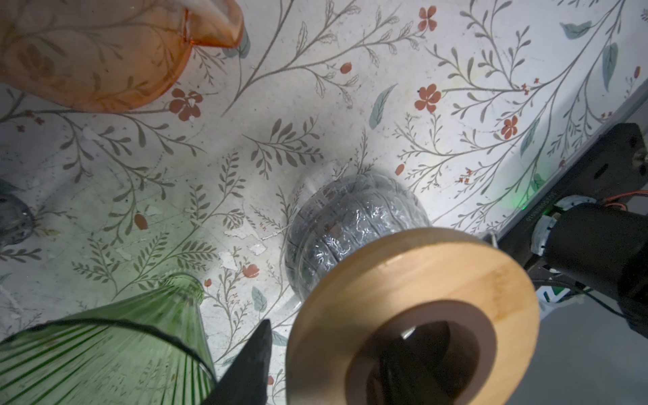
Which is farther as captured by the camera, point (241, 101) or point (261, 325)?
point (241, 101)

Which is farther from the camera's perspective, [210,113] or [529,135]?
[529,135]

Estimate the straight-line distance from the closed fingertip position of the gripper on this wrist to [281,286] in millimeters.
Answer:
99

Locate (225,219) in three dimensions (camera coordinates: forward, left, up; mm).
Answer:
(163, 71, -11)

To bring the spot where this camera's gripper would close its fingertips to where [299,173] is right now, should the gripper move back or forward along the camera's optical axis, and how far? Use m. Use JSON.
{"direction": "forward", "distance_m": 0.070}

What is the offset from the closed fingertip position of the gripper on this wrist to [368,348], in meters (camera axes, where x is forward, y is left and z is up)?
(-0.019, -0.015, 0.006)

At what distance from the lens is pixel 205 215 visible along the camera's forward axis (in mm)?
160

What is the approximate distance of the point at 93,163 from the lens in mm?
140

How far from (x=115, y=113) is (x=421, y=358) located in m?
0.204

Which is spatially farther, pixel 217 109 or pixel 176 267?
pixel 176 267

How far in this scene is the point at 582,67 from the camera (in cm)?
18.0

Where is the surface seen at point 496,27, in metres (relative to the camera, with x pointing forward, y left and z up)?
(0.160, -0.122, 0.116)

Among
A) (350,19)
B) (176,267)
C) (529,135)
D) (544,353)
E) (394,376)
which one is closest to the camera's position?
(394,376)

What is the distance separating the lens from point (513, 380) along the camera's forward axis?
95 millimetres

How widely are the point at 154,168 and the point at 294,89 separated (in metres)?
0.103

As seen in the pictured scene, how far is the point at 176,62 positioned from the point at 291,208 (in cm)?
10.8

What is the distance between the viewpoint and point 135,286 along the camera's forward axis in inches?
6.48

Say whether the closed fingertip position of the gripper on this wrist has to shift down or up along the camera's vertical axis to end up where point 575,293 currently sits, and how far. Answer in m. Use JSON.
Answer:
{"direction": "down", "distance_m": 0.045}

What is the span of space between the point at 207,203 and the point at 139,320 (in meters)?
0.079

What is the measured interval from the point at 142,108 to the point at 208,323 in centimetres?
15.3

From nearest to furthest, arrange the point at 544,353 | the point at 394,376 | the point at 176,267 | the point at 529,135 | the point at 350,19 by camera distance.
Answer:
the point at 394,376, the point at 350,19, the point at 176,267, the point at 529,135, the point at 544,353

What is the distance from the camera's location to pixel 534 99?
0.181m

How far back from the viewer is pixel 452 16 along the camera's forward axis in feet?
0.502

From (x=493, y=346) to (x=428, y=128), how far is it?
0.135m

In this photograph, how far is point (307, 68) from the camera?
0.146 metres

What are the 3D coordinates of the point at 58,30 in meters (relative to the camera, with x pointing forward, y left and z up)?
(0.120, 0.141, 0.085)

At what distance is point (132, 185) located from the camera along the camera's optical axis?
0.481 feet
